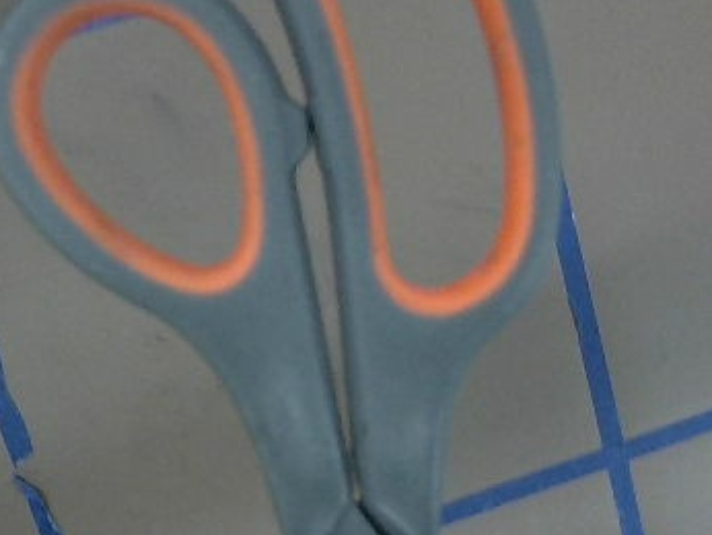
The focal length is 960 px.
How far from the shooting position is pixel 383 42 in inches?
14.69

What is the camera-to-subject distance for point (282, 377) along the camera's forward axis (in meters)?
0.13

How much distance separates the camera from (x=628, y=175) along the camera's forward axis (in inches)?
15.91

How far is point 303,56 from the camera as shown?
0.438 ft

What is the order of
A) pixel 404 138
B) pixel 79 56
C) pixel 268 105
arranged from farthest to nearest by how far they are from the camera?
pixel 404 138 → pixel 79 56 → pixel 268 105

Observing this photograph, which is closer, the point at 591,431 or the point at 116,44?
the point at 116,44

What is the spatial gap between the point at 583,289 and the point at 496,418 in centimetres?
6.6

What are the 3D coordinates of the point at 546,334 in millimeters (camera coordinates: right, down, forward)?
(80, 28, 410)

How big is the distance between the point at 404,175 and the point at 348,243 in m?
0.25

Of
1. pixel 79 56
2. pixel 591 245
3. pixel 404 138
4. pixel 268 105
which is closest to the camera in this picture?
pixel 268 105

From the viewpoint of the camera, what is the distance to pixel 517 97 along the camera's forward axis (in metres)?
0.31

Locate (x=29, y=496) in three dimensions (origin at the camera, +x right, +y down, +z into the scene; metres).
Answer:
(-0.131, 0.093, 0.376)

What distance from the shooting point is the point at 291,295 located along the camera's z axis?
0.431 ft

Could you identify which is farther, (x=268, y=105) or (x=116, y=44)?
(x=116, y=44)

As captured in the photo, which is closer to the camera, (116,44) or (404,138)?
(116,44)

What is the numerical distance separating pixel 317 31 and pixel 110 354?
266 mm

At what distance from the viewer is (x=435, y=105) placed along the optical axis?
382mm

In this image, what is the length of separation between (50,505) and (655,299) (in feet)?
0.88

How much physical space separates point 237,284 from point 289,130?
2.3 cm

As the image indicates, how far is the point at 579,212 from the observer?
403mm

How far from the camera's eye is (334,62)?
0.437 ft

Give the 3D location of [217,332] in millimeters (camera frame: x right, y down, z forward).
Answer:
(-19, 9, 132)

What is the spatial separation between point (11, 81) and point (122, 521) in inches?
10.75
